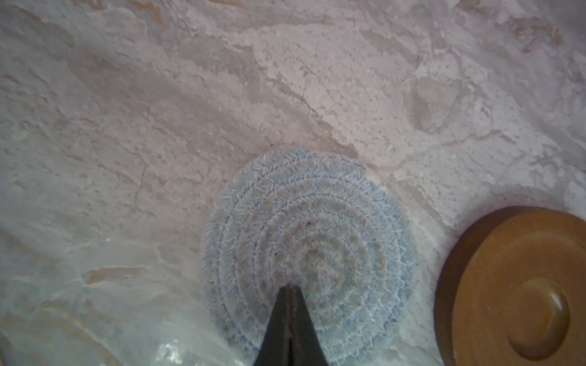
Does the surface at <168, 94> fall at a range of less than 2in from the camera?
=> No.
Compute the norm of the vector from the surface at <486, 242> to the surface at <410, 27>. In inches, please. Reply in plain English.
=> Somewhere around 4.4in.
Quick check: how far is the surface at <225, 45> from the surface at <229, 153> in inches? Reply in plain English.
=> Somewhere around 2.0in.
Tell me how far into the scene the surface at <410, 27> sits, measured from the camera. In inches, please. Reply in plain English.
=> The camera is 4.4in from the surface at <410, 27>.
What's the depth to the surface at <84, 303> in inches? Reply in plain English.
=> 3.7in.
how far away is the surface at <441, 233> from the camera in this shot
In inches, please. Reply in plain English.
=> About 4.5in from the camera.
